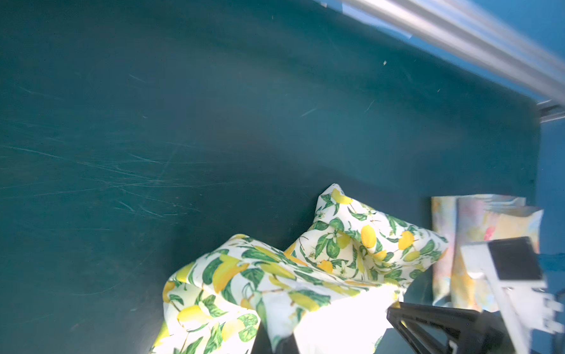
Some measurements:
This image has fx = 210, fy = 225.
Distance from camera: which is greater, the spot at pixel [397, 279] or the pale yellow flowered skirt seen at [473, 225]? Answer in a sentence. It would be the pale yellow flowered skirt seen at [473, 225].
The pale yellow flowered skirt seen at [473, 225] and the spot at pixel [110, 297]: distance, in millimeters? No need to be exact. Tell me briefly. Somewhere around 459 millimetres.
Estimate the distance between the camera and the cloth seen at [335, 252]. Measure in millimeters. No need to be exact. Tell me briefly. 240 millimetres from the camera.
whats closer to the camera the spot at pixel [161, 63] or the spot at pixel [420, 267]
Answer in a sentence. I'd say the spot at pixel [161, 63].
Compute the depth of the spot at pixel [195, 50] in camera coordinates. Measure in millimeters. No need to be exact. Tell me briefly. Close to 222 millimetres.
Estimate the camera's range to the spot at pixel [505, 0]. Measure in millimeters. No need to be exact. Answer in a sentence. It's roughly 246 millimetres from the lens.
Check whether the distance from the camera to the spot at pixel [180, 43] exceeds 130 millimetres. yes
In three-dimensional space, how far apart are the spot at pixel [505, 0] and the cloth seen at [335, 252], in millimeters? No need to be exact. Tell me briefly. roughly 313 millimetres
